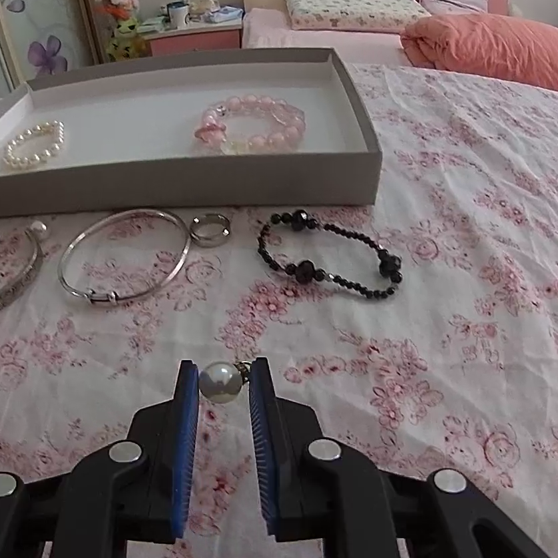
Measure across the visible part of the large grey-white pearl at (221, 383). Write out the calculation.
Real span ≈ 1.3 cm
Edges: (221, 361), (221, 403)
Apparent span = 403 − 361 = 42 px
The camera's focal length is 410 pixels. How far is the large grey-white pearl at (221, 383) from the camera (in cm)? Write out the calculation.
Depth = focal length × real span ÷ apparent span = 410 × 1.3 ÷ 42 = 12.7 cm
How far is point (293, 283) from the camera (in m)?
0.187
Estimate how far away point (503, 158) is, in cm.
24.3
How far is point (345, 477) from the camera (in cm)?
6.4
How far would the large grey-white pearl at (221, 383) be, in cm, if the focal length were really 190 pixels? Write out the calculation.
Depth = focal length × real span ÷ apparent span = 190 × 1.3 ÷ 42 = 5.9 cm
